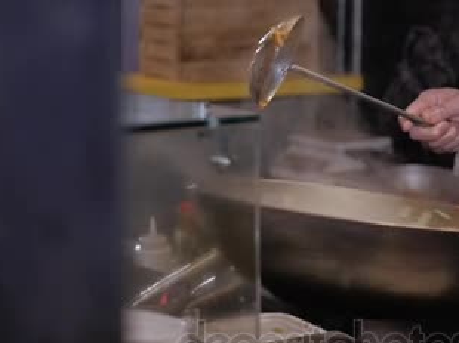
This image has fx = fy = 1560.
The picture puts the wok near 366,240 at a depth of 6 feet.
